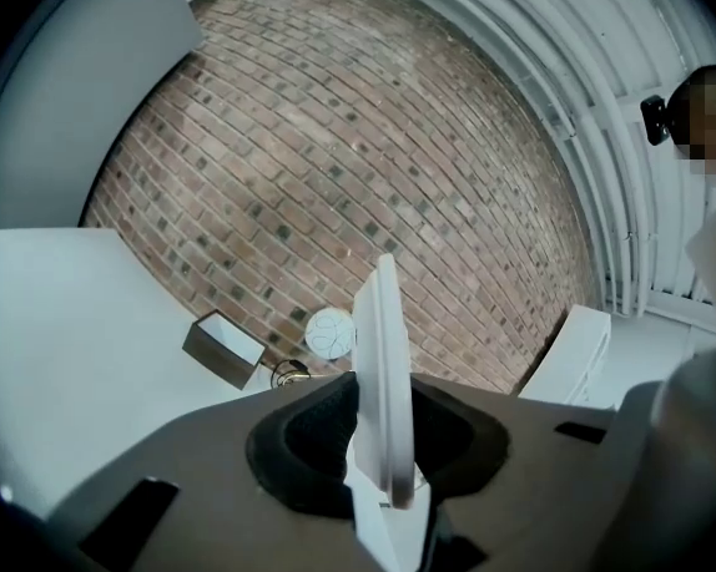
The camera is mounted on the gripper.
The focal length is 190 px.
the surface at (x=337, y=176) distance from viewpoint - 51.1 cm
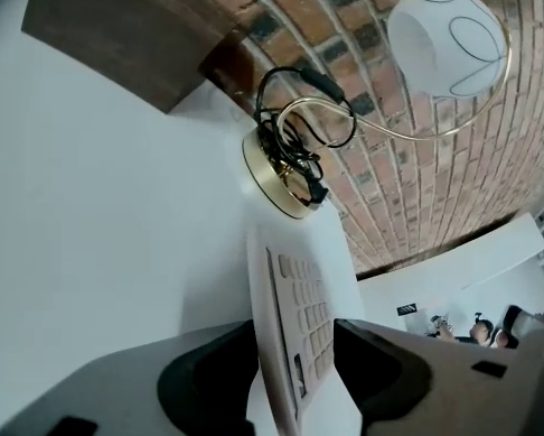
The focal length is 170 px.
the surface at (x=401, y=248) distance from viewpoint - 76.9 cm
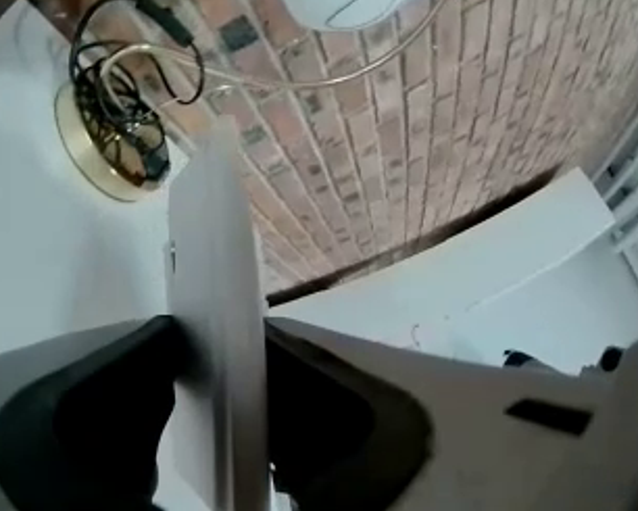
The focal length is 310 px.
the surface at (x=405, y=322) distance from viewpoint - 120.5 cm
